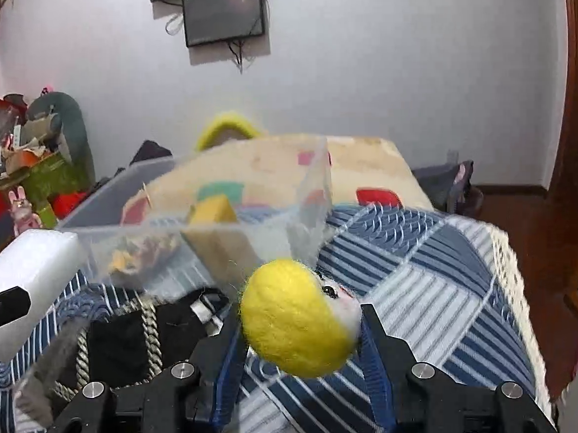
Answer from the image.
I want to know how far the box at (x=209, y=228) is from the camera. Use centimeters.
19.1 centimeters
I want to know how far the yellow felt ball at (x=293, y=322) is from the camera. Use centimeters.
9.9 centimeters
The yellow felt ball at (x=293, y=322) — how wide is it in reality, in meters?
0.046 meters
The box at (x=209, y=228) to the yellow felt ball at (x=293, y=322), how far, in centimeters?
11.4 centimeters
